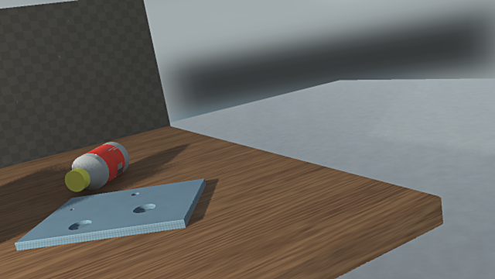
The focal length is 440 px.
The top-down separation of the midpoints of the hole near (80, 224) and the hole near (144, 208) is 7 cm.
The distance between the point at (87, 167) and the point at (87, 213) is 11 cm.
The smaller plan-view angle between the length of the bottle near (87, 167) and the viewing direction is 13 deg.
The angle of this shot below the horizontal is 12 deg.
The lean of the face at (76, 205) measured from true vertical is 89 deg.
